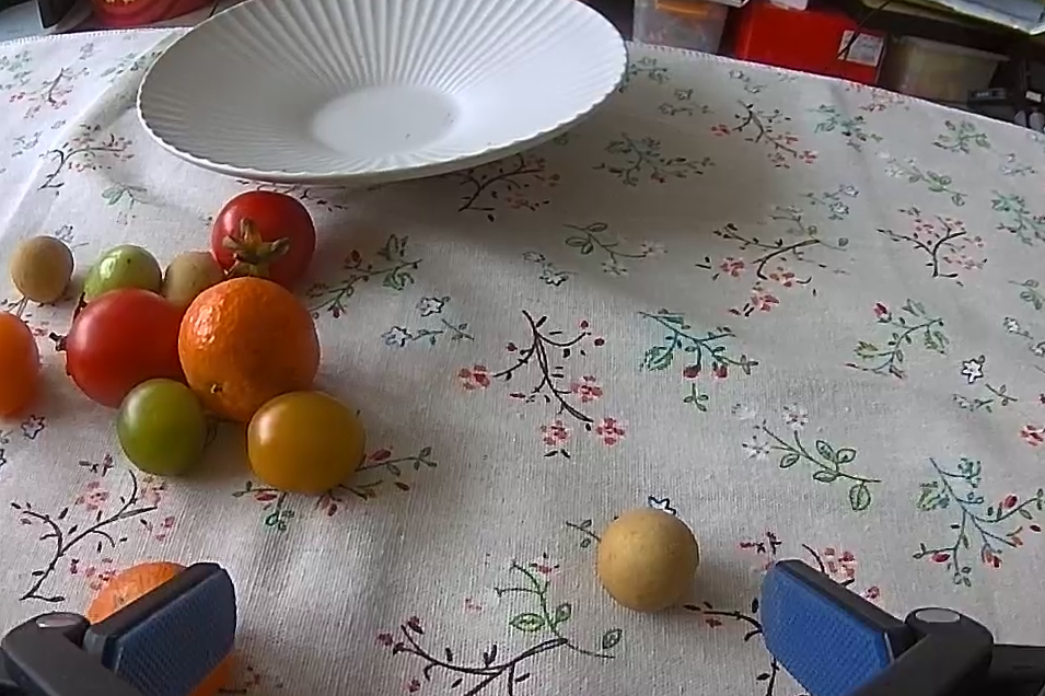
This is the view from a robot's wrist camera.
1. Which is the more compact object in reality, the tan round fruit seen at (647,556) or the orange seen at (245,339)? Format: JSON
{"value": "tan round fruit"}
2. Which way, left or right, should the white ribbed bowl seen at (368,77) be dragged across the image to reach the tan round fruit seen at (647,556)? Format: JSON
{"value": "right"}
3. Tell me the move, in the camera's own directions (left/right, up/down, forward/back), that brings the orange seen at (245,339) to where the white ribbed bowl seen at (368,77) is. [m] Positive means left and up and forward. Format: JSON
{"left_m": -0.006, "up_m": 0.136, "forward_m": 0.158}
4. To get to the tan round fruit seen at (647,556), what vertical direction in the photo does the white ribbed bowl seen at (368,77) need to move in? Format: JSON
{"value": "down"}
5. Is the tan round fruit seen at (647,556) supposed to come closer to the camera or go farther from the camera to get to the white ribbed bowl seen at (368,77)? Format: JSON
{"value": "farther"}
